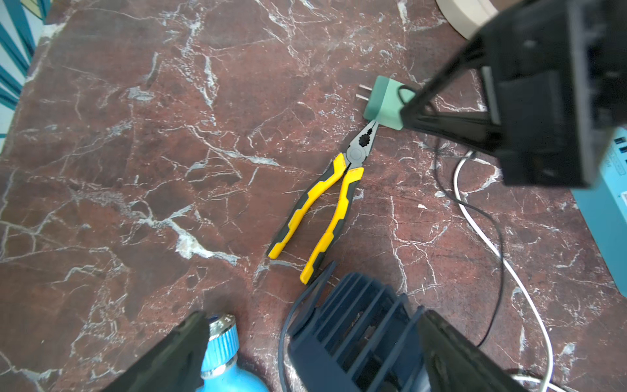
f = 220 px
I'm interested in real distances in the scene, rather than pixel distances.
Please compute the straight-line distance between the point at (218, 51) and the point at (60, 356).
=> 34.1 cm
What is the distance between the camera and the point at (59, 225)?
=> 23.1 cm
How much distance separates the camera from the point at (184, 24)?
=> 28.4 cm
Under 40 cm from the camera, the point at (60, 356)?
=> Yes
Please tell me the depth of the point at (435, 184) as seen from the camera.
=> 24.4 cm
